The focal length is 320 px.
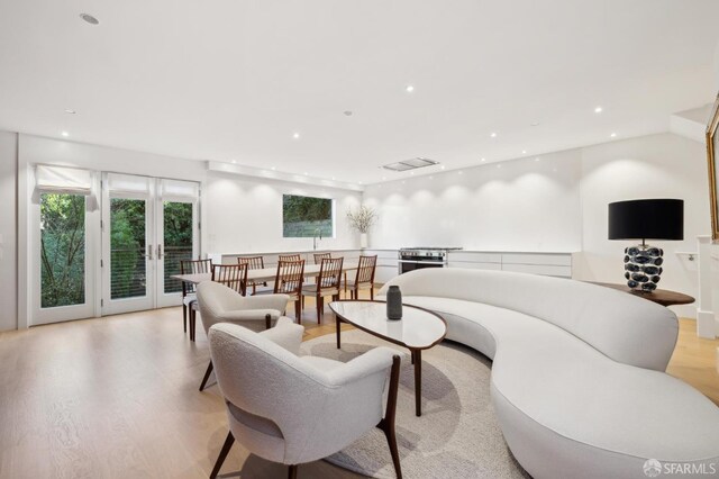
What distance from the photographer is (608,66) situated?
2.88 metres

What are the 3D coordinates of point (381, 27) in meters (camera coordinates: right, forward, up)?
(0.16, 2.35, 1.56)

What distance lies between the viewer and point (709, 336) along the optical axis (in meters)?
3.76

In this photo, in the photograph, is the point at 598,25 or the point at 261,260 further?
the point at 261,260

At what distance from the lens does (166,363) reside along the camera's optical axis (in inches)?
123

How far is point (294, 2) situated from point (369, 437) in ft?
9.18

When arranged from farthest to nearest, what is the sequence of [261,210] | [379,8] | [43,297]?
[261,210] > [43,297] > [379,8]

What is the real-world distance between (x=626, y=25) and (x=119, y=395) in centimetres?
475

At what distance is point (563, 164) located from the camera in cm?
564

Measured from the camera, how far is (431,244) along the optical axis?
7.57m

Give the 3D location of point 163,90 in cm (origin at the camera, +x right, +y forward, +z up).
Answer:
(-200, 325, 152)

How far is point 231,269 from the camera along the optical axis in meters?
4.12

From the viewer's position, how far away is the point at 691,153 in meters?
4.48

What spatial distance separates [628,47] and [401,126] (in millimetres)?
2386

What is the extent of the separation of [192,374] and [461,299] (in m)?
2.92

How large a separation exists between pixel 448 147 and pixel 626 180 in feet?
9.10

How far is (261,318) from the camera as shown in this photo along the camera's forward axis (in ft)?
8.54

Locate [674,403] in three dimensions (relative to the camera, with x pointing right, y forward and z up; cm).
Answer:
(143, 145, -74)

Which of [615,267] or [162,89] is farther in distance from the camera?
[615,267]

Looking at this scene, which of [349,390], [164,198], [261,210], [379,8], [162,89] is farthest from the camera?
[261,210]

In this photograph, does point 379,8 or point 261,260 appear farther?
point 261,260

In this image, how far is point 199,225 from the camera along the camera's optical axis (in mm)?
6062

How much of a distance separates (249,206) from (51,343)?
12.5 ft
